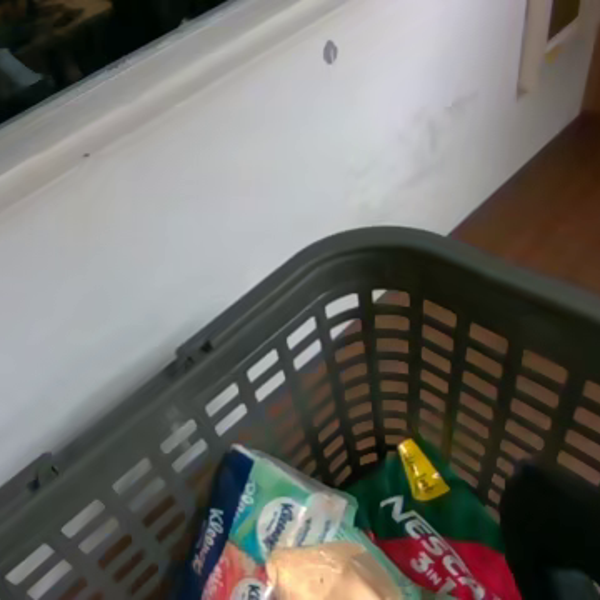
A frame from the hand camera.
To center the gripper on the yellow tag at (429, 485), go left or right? Right
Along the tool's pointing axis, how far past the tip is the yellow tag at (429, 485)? ~26 cm
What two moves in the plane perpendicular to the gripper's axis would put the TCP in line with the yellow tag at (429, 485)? Right 16 cm, then down 26 cm
